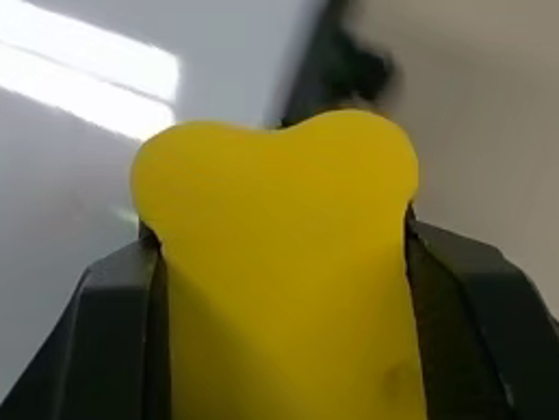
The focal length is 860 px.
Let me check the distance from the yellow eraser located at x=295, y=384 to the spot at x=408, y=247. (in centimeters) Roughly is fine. 2 centimeters
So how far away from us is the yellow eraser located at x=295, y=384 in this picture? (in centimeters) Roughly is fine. 9 centimeters
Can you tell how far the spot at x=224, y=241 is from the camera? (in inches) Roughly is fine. 4 inches
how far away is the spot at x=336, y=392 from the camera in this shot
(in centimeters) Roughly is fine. 9 centimeters
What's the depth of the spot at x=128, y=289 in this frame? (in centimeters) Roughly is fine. 8 centimeters
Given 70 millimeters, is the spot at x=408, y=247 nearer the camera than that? no
